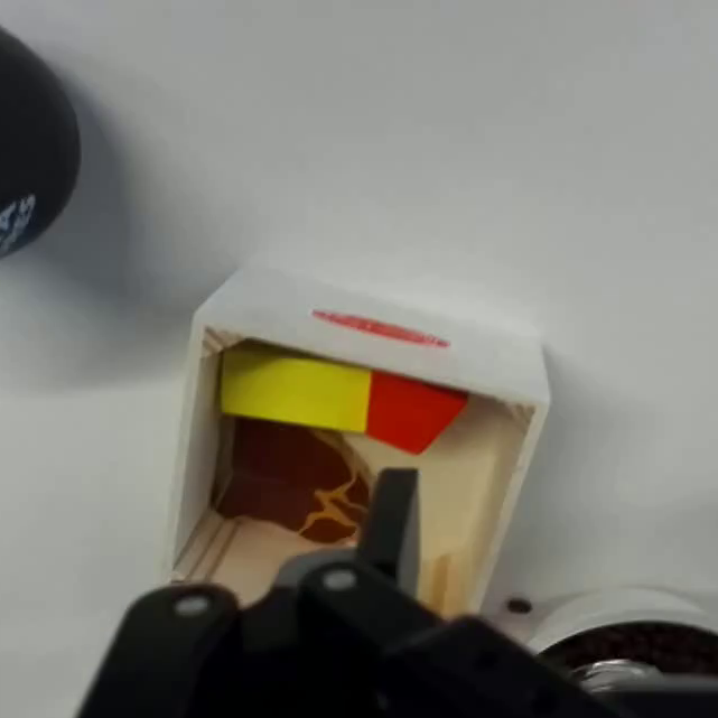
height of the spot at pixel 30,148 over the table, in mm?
approx. 54 mm

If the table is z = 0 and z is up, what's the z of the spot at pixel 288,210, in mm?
approx. 0 mm

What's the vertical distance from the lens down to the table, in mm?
approx. 331 mm

